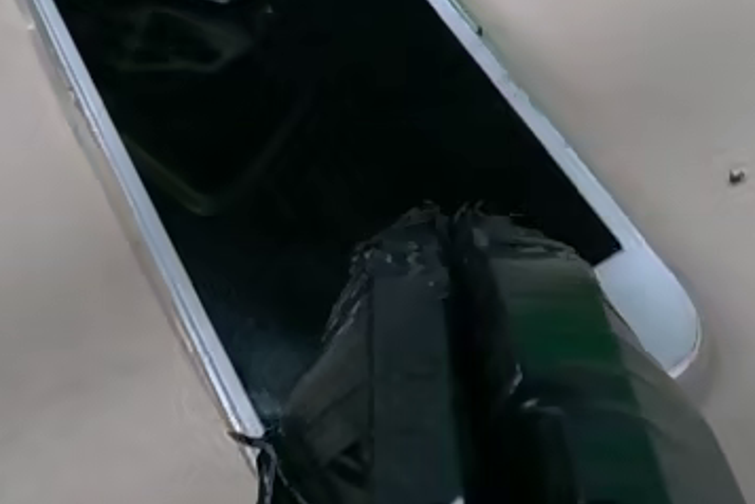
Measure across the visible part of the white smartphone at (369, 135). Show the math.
Actual span ~ 5.9 cm
Edge pixels: (141, 255), (503, 66)
Span in pixels = sqrt((503 - 141)**2 + (255 - 66)**2) = 408 px
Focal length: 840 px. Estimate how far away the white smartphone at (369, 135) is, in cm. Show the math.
Distance from the camera = focal length * actual span / span in pixels = 840 * 5.9 / 408 = 12.1 cm
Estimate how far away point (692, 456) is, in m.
0.060
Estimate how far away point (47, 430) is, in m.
0.111
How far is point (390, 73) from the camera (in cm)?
12.4
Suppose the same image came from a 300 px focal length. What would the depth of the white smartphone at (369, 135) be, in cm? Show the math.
Distance from the camera = focal length * actual span / span in pixels = 300 * 5.9 / 408 = 4.3 cm
